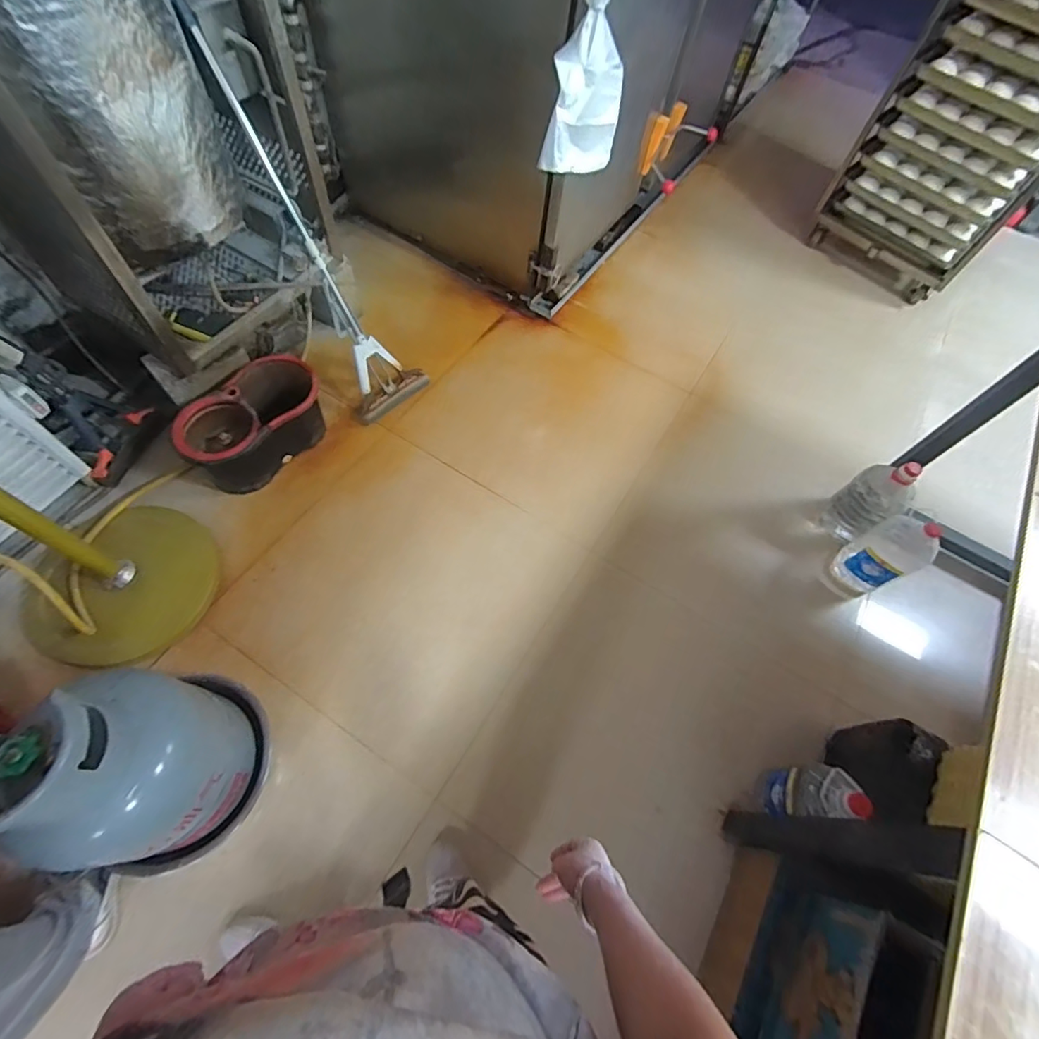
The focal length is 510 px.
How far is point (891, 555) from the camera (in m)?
1.395
